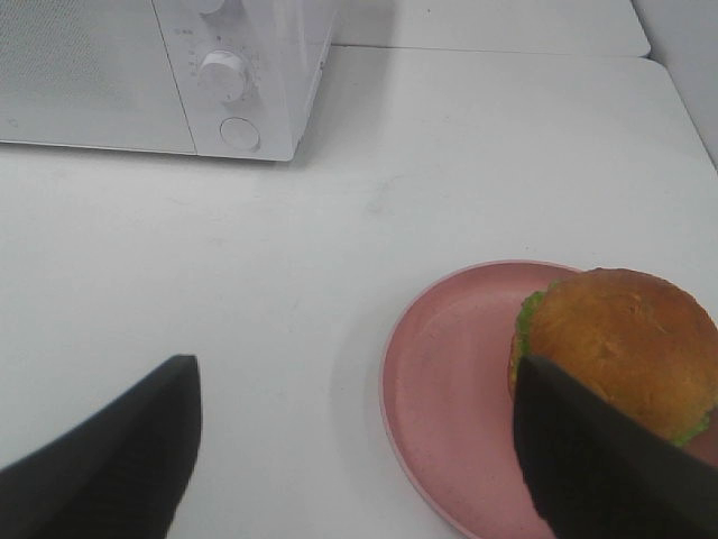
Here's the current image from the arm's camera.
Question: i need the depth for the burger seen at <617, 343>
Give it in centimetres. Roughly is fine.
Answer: It's 29 cm away.

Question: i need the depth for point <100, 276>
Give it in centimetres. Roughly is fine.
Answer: It's 45 cm away.

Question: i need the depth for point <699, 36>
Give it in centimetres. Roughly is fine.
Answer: It's 58 cm away.

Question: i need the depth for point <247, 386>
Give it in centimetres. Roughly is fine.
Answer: It's 38 cm away.

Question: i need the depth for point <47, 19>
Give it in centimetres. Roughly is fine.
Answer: It's 45 cm away.

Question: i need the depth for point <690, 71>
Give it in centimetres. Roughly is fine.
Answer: It's 60 cm away.

